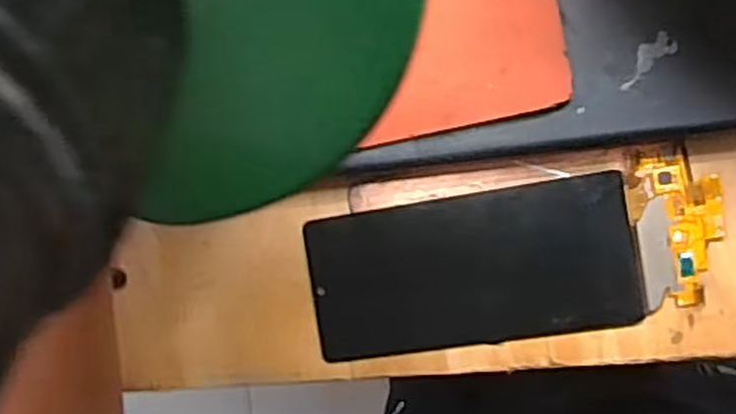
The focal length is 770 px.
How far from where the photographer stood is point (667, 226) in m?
0.334

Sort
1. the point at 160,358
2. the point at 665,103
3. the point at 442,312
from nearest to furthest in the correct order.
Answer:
the point at 665,103 < the point at 442,312 < the point at 160,358

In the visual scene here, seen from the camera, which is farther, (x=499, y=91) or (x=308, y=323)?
(x=308, y=323)

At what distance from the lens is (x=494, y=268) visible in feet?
1.152

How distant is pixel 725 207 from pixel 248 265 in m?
0.224

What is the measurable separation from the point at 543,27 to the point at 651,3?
0.046 m

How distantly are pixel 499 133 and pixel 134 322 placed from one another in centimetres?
20.9

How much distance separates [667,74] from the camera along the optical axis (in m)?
0.317

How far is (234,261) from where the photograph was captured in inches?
15.11

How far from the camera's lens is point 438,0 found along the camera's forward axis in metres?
0.325

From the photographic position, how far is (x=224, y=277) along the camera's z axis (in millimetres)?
387

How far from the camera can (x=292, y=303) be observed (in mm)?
377

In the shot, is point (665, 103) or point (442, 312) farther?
point (442, 312)

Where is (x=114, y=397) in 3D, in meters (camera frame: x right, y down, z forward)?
(-0.114, 0.086, 0.353)

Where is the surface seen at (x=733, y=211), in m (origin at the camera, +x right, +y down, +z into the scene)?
(0.162, 0.002, 0.330)

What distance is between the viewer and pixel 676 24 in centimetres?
31.5

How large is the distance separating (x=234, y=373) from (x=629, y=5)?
254 mm

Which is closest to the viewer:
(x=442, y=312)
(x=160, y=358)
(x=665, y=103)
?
(x=665, y=103)

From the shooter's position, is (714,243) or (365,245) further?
(365,245)

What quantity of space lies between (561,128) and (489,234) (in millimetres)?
59

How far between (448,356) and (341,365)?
53 mm

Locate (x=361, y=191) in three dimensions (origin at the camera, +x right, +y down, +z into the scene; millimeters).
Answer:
(-3, -7, 370)

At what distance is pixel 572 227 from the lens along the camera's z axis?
34.3 centimetres
